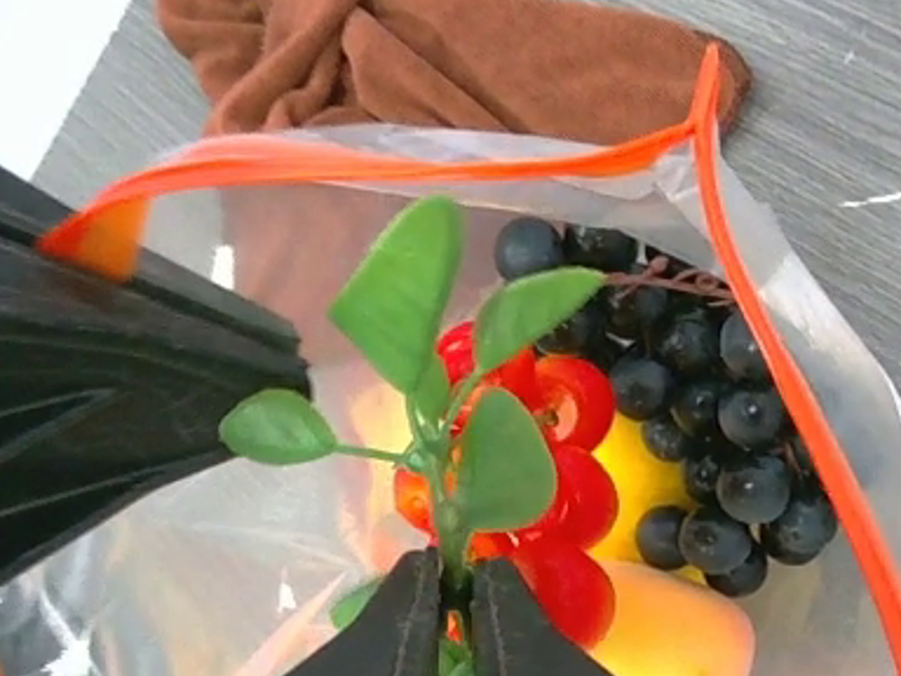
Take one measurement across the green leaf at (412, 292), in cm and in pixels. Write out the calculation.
Real size ≈ 2.4 cm
Endpoints: (368, 357), (461, 222)
Apparent size = √((461 - 368)² + (357 - 222)²) = 164 px
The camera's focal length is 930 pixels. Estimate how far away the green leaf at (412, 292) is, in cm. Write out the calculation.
Depth = focal length · real size / apparent size = 930 · 2.4 / 164 = 13.6 cm
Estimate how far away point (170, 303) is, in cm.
13.3
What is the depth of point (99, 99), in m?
0.533
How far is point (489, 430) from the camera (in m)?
0.148
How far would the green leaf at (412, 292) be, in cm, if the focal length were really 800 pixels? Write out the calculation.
Depth = focal length · real size / apparent size = 800 · 2.4 / 164 = 11.7 cm
